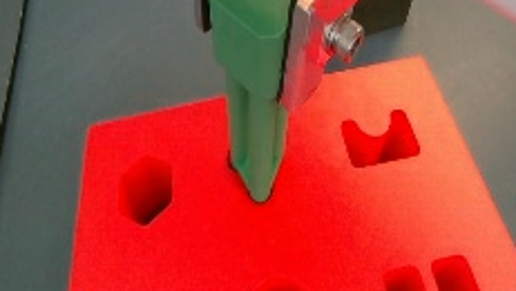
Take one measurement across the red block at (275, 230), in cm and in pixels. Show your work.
Actual size ≈ 23.3 cm
Endpoints: (77, 230), (505, 230)
Apparent size = 505 - 77 = 428 px
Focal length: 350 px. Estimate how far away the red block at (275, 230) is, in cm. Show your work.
Distance = focal length · actual size / apparent size = 350 · 23.3 / 428 = 19.1 cm
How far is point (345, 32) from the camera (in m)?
0.10
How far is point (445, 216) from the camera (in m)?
0.19
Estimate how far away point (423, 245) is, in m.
0.18
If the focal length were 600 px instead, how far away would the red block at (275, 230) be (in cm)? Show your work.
Distance = focal length · actual size / apparent size = 600 · 23.3 / 428 = 32.7 cm
